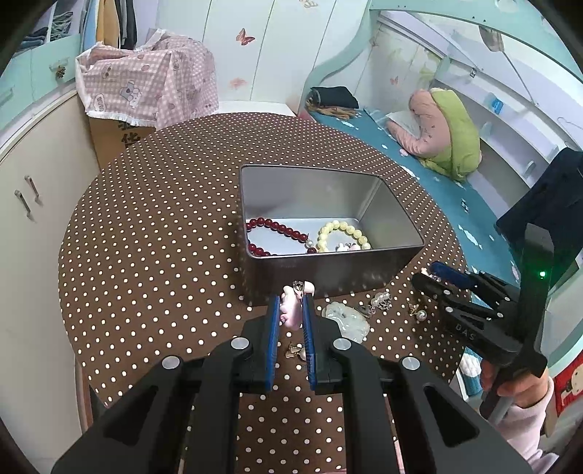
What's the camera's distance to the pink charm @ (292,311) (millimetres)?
~135 millimeters.
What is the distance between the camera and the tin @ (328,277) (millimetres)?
~164 millimeters.
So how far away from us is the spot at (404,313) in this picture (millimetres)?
~201 millimeters.
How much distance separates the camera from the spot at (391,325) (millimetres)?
~190 millimeters.
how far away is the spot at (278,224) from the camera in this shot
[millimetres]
~227 millimeters.
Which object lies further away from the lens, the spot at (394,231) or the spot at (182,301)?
The spot at (394,231).
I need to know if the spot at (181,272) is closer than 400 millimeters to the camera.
Yes.
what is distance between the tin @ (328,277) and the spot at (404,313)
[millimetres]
~105 millimeters.
